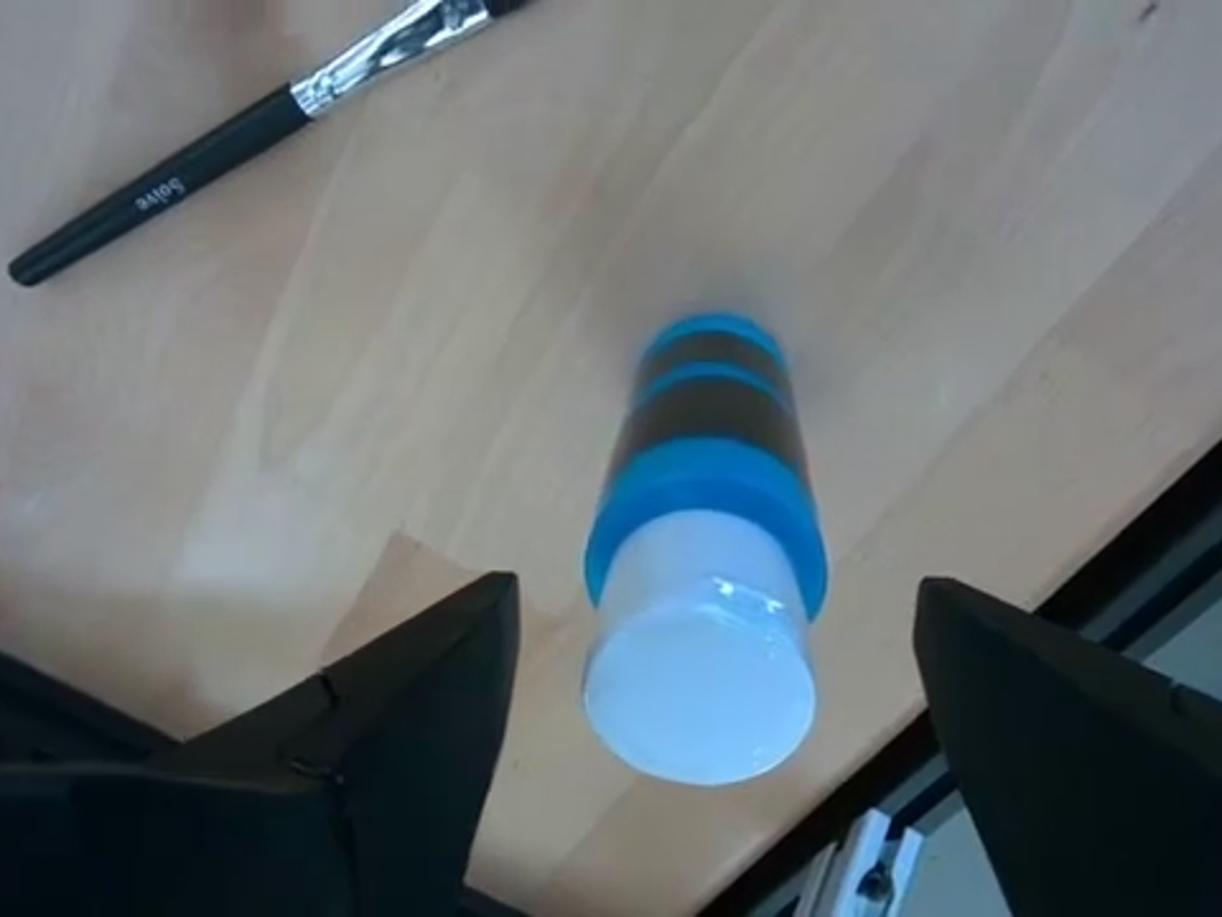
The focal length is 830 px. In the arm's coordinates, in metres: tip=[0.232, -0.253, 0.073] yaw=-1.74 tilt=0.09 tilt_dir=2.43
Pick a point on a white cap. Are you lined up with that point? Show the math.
White cap: pixel (703, 579)
Going straight down, the gripper lands at: (715, 610)
Gap right in the picture ≈ -0.002 m
Gap up in the picture ≈ 0.013 m
Picture right, in the arm's axes = (cos(yaw), sin(yaw)) = (cos(-1.74), sin(-1.74)) = (-0.168, -0.986)
Picture up, in the arm's axes = (-sin(yaw), cos(yaw)) = (0.986, -0.168)
Move = gap right * picture right + gap up * picture up = -0.002 * (-0.168, -0.986) + 0.013 * (0.986, -0.168) = (0.013, 0.000) m
Target = tip + move = (0.232, -0.253) + (0.013, 0.000) = (0.245, -0.253) m
Distance to move = sqrt(0.013^2 + 0.000^2) = 0.013 m
Lined up (within 0.02 m)? 0.013 < 0.02, so yes
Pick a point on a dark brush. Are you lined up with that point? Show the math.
Dark brush: pixel (253, 136)
Going straight down, the gripper lands at: (715, 610)
Gap right in the picture ≈ -0.091 m
Gap up in the picture ≈ 0.056 m
Picture right, in the arm's axes = (cos(yaw), sin(yaw)) = (cos(-1.74), sin(-1.74)) = (-0.168, -0.986)
Picture up, in the arm's axes = (-sin(yaw), cos(yaw)) = (0.986, -0.168)
Move = gap right * picture right + gap up * picture up = -0.091 * (-0.168, -0.986) + 0.056 * (0.986, -0.168) = (0.071, 0.080) m
Target = tip + move = (0.232, -0.253) + (0.071, 0.080) = (0.303, -0.173) m
Distance to move = sqrt(0.071^2 + 0.080^2) = 0.107 m
Lined up (within 0.02 m)? 0.107 >= 0.02, so no
